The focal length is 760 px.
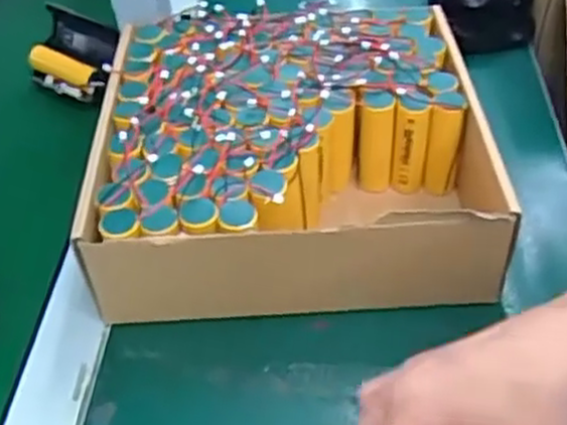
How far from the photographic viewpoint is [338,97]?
0.485 m

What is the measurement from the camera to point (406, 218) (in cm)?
39.7

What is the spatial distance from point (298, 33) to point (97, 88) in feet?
0.588

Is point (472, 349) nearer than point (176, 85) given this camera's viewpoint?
Yes

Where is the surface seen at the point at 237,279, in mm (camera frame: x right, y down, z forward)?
(-26, 38, 429)

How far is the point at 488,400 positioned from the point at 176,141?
248 millimetres

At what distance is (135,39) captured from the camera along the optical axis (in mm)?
549

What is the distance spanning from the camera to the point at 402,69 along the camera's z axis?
0.501m

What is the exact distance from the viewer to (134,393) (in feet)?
1.392

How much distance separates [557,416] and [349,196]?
25.2cm

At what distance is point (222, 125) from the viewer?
46.2 cm

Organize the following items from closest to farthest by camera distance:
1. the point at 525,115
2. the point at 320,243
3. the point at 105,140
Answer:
1. the point at 320,243
2. the point at 105,140
3. the point at 525,115

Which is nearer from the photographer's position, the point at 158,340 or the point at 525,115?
the point at 158,340

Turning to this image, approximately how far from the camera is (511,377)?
30.2 cm

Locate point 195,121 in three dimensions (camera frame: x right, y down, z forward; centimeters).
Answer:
(-5.4, -5.6, 46.6)

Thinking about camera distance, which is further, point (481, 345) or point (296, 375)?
point (296, 375)

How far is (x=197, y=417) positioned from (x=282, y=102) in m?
0.199

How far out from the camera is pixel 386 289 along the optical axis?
1.455 feet

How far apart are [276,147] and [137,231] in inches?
3.87

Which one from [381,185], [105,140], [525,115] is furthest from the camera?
[525,115]

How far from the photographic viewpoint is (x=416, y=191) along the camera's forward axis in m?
0.522

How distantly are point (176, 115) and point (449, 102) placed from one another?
0.174m

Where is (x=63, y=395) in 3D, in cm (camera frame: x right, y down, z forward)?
(-12.1, 10.0, 42.1)
